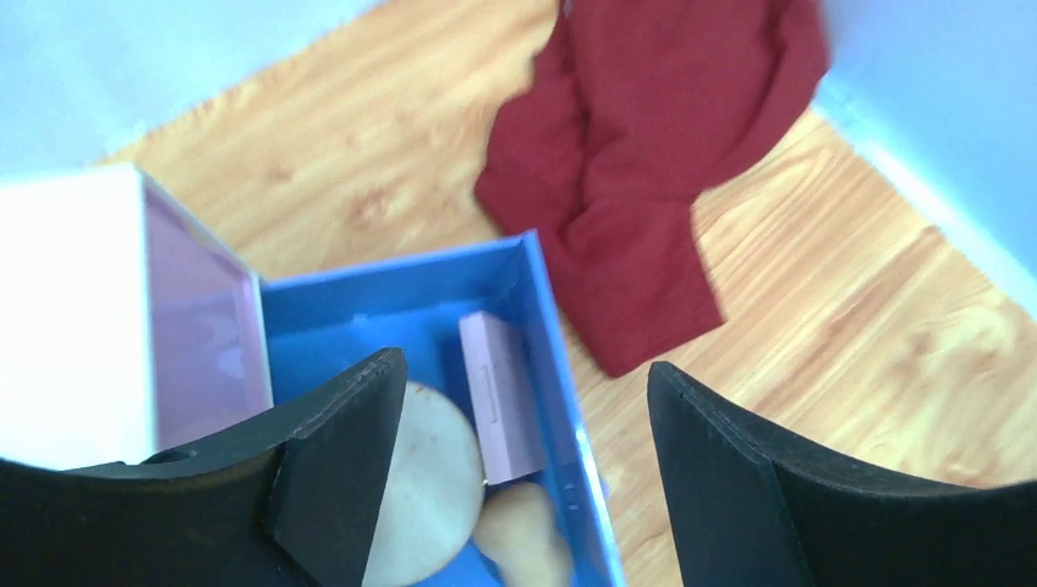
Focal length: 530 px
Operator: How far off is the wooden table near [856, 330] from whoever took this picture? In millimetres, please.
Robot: 405 millimetres
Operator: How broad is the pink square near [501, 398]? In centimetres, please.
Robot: 3.0 centimetres
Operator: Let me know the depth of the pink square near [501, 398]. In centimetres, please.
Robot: 24.3 centimetres
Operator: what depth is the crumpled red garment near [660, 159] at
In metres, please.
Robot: 0.404 metres
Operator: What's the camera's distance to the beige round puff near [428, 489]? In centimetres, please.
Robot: 22.6 centimetres
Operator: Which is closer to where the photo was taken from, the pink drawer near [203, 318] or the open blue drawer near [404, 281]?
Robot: the pink drawer
